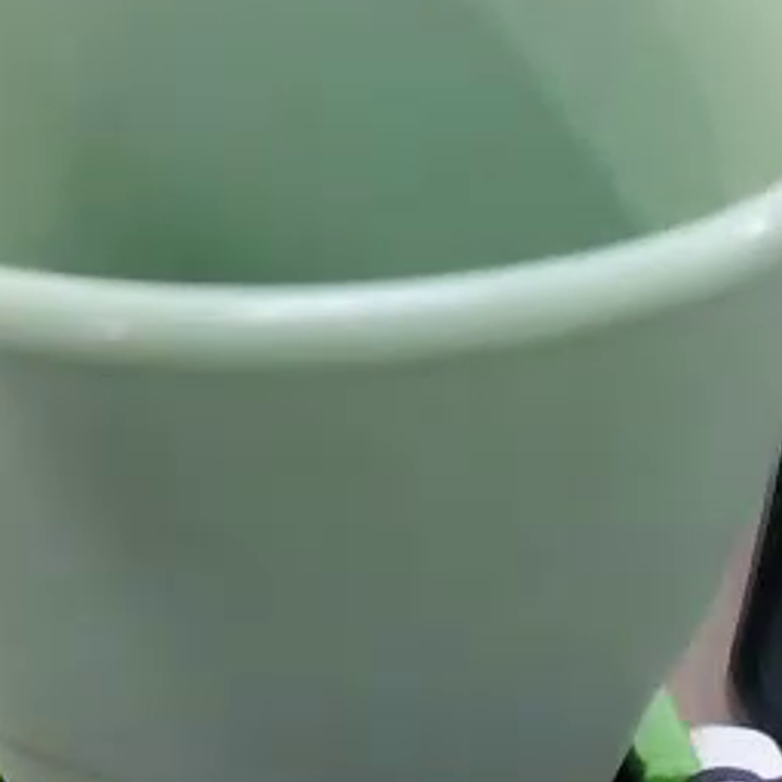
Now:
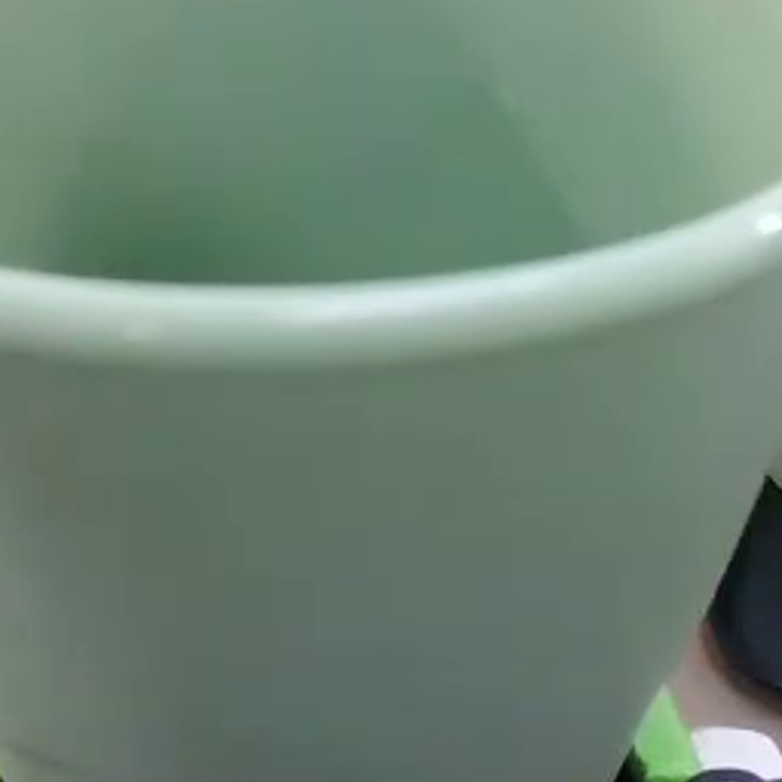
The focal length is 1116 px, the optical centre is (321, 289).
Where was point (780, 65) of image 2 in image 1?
on the gripper
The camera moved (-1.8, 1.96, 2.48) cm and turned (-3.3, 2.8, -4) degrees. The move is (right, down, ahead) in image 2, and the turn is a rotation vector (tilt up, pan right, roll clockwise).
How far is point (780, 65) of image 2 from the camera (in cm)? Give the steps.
Match in image 1: it moves with the camera, so can't triangulate
Depth by eye ~ 7.6 cm
